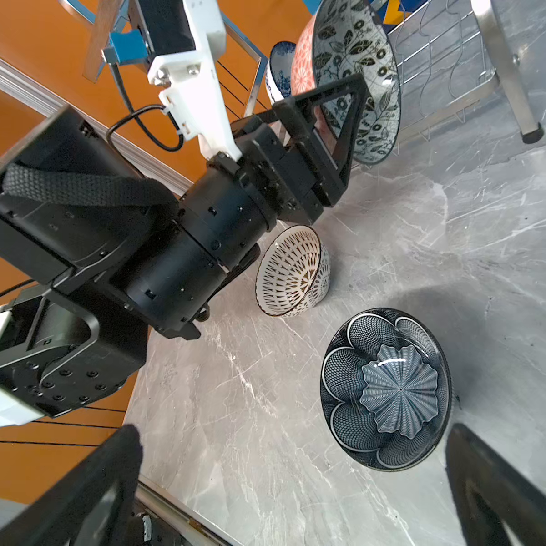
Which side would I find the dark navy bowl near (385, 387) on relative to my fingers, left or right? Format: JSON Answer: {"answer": "right"}
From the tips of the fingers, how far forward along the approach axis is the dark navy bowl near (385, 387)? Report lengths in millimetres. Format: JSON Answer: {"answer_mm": 148}
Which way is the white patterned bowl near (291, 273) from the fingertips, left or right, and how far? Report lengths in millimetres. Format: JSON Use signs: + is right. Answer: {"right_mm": -6}
